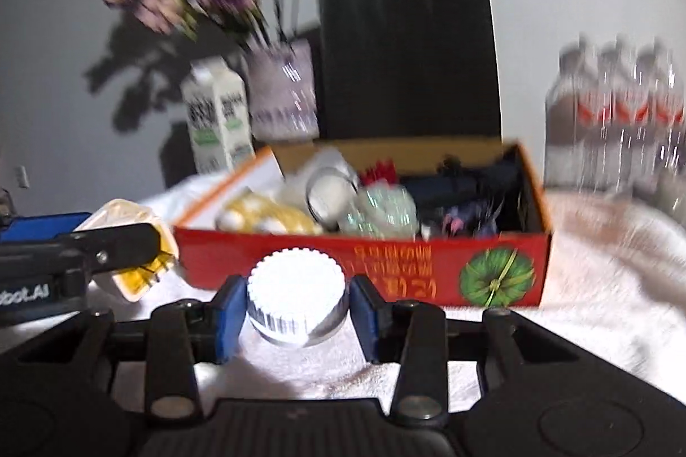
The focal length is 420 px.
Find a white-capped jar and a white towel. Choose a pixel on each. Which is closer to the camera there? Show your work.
White-capped jar: pixel (297, 300), depth ≈ 12.9 cm
White towel: pixel (636, 286), depth ≈ 25.0 cm
Compare the depths: 12.9 < 25.0
Closer to the camera: white-capped jar
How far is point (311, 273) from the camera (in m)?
0.139
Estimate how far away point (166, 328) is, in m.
0.083
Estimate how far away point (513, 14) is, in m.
0.536
